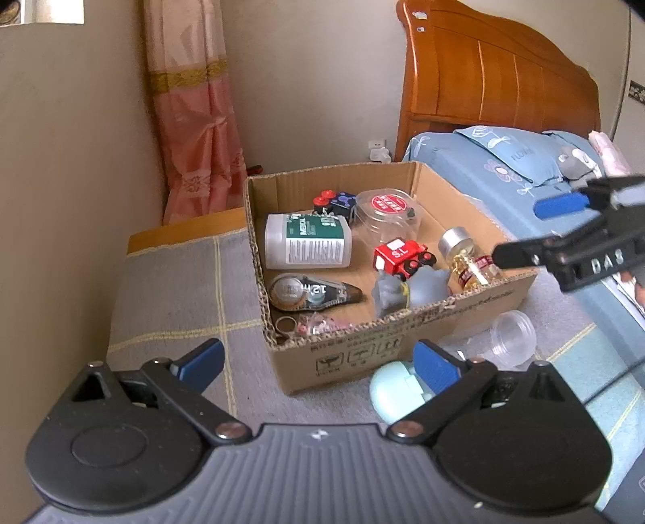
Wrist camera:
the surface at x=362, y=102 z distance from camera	43.6in
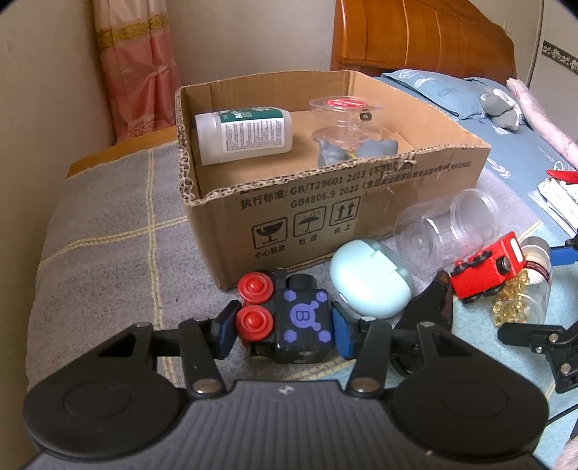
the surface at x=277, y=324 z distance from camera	5.0in
